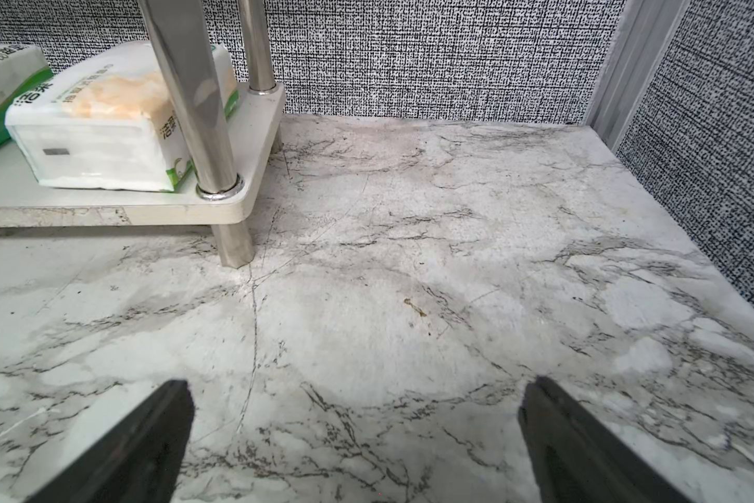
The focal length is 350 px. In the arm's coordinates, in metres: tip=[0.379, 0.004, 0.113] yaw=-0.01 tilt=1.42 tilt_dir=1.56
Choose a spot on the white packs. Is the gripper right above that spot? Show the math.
White packs: at (108, 126)
Going straight down, the gripper lands: below the image
Offset right in the image ≈ -0.144 m
Offset up in the image ≈ 0.139 m
Image right, in the arm's axes = (cos(yaw), sin(yaw)) = (cos(-0.01), sin(-0.01)) = (1.000, -0.010)
Image up, in the arm's axes = (-sin(yaw), cos(yaw)) = (0.010, 1.000)
Move = offset right · image right + offset up · image up = -0.144 · (1.000, -0.010) + 0.139 · (0.010, 1.000) = (-0.143, 0.140) m
Target = tip + move = (0.379, 0.004) + (-0.143, 0.140) = (0.236, 0.144) m
Length of the move = √((-0.143)² + 0.140²) = 0.200 m
Lined up (within 0.02 m)? 0.200 ≥ 0.02, so no
